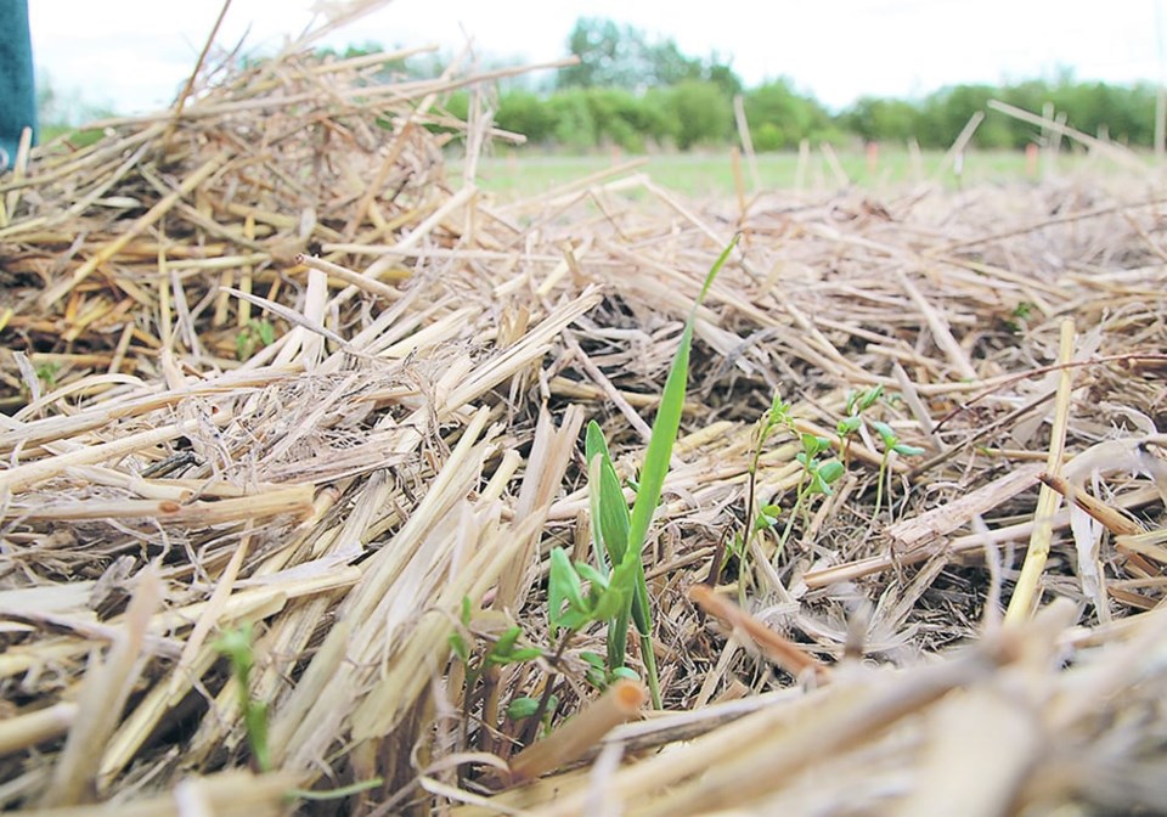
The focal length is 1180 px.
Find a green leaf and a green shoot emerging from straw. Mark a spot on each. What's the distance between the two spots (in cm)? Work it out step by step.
Green leaf: at (667, 421), depth ≈ 35.8 cm
Green shoot emerging from straw: at (625, 525), depth ≈ 36.6 cm
Gap in the image plane ≈ 3.5 cm
Depth gap = 36.6 - 35.8 = 0.8 cm
Distance = √(gap in the image plane² + depth gap²) = √(3.5² + 0.8²) = 3.6 cm
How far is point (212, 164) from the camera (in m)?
0.463
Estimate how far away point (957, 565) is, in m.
0.388
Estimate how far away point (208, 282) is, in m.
0.453
